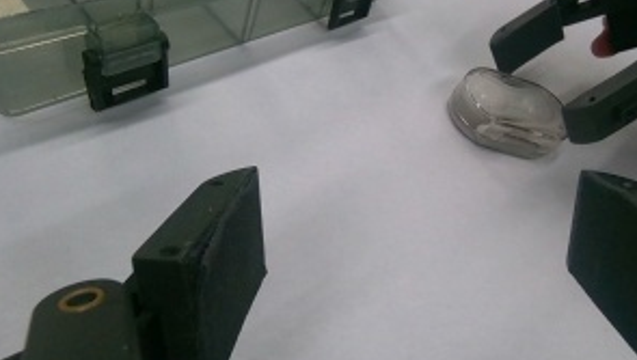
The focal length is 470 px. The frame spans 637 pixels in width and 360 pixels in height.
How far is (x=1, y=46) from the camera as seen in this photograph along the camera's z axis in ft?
0.45

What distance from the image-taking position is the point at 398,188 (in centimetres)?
19.7

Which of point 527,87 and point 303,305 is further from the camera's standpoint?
point 527,87

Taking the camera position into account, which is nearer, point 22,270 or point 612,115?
point 22,270

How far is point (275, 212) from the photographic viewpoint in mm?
174

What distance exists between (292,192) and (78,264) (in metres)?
0.07

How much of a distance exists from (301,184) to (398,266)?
0.160 ft

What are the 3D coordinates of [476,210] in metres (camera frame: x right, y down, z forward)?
(0.070, 0.013, 0.203)

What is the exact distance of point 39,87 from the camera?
0.528 feet

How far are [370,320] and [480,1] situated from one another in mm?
243

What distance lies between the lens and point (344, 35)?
0.797ft

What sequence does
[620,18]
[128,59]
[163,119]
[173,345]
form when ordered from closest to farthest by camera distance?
[173,345] → [128,59] → [163,119] → [620,18]

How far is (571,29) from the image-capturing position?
32.7 centimetres

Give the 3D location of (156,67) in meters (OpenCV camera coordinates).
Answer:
(-0.057, -0.040, 0.176)

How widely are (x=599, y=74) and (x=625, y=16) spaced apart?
80 millimetres

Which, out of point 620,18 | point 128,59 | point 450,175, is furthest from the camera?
point 620,18

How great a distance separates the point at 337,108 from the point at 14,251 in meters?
0.13

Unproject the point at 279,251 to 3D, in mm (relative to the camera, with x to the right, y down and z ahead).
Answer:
(-13, 25, 165)

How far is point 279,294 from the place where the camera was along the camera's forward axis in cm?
15.7

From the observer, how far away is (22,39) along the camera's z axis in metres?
0.14

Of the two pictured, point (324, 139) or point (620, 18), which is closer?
point (324, 139)

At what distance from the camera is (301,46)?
229mm

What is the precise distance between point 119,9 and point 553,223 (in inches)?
7.78
